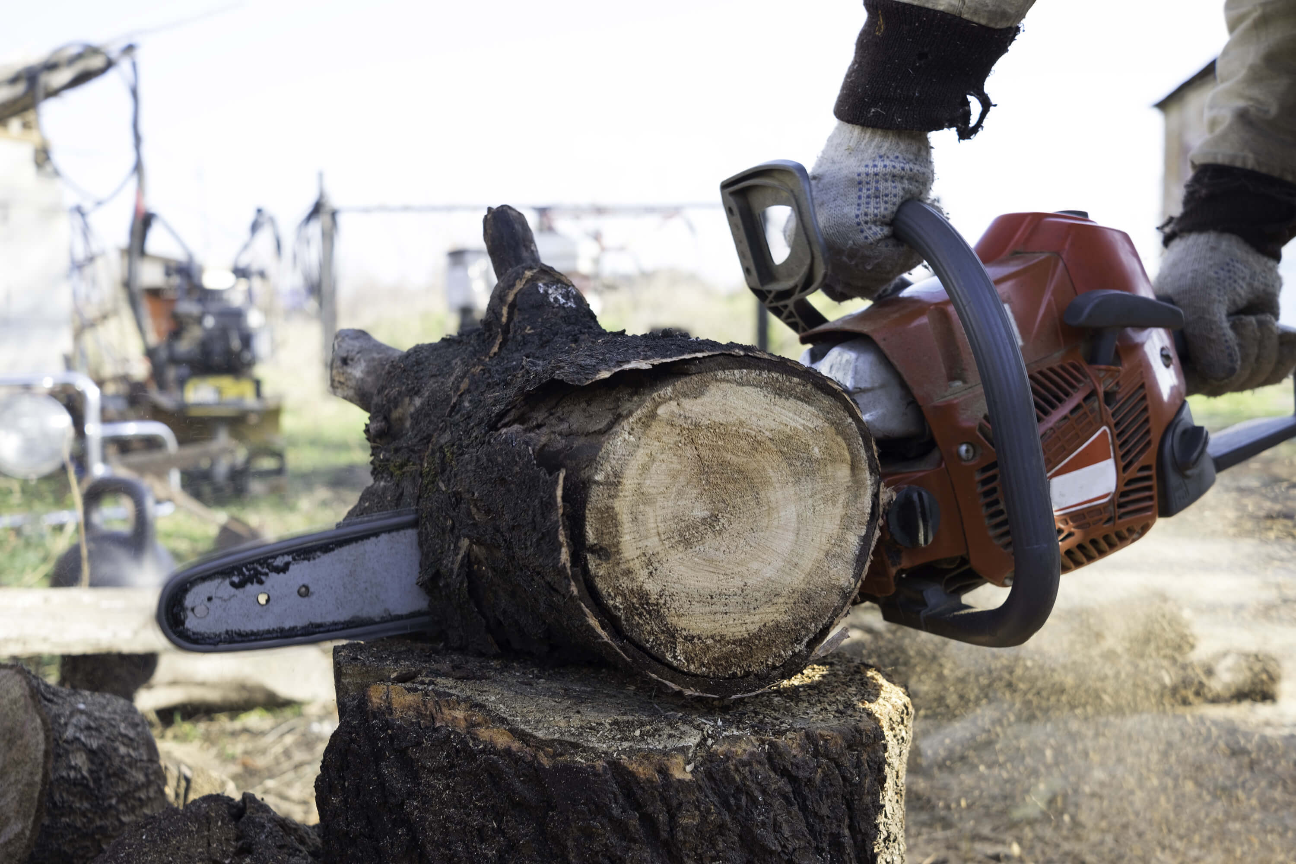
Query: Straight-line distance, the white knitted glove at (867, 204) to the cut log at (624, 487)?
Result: 0.247 metres
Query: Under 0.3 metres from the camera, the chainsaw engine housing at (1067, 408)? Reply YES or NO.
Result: NO
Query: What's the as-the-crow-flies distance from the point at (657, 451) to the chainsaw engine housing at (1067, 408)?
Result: 0.315 metres
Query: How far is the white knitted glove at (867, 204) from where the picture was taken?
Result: 0.661 metres
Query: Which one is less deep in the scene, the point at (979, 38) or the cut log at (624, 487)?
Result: the cut log at (624, 487)
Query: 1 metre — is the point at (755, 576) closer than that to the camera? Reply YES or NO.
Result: YES
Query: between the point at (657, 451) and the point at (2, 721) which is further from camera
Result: the point at (2, 721)
